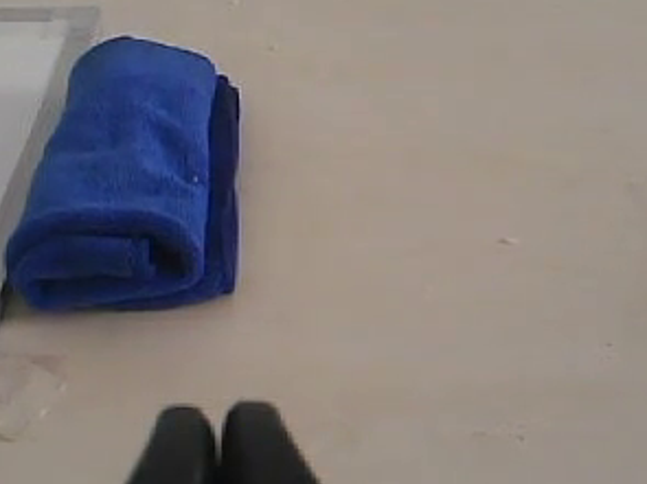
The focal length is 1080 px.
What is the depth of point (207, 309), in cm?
39.4
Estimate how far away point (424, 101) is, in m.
0.499
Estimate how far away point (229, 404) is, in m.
0.356
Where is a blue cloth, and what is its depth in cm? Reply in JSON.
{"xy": [128, 226], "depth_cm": 38.1}
